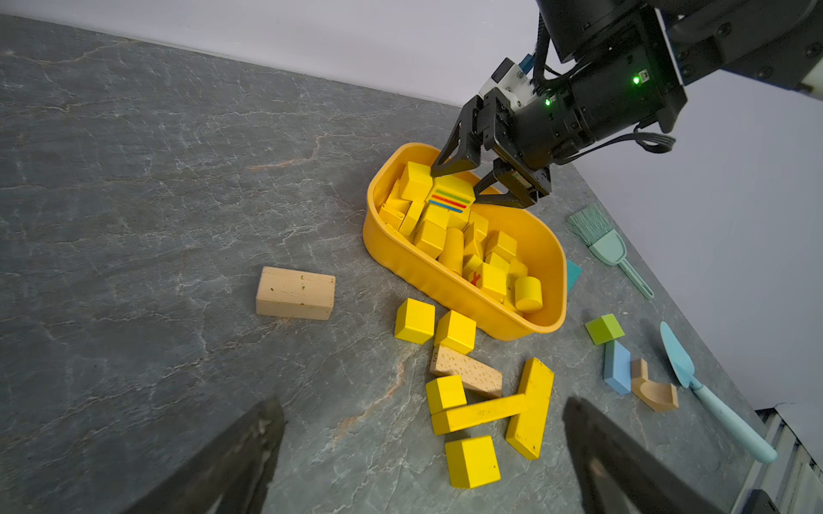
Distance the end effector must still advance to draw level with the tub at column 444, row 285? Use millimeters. 185
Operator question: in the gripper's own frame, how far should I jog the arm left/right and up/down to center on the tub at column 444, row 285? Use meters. 0.030 right / 0.072 down
